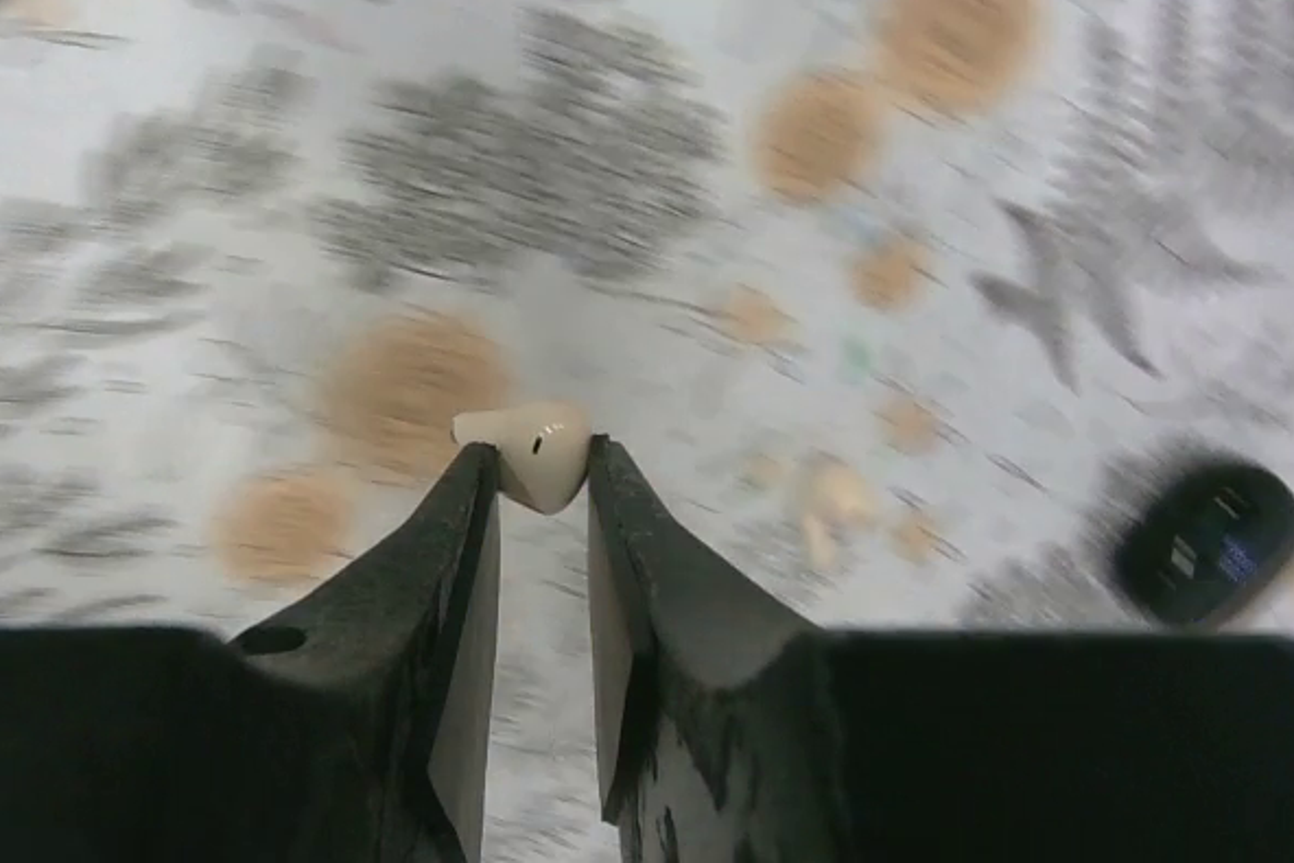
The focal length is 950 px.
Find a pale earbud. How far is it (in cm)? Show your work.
Position in the image: (534, 431)
Opposite edges: (518, 408), (532, 507)
Span in the image = √((532 − 518)² + (507 − 408)²) = 100 px
Real span ≈ 1.6 cm
Depth = focal length × real span ÷ span in the image = 950 × 1.6 ÷ 100 = 15.2 cm
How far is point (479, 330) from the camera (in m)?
0.206
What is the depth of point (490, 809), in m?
0.252
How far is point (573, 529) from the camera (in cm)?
22.9
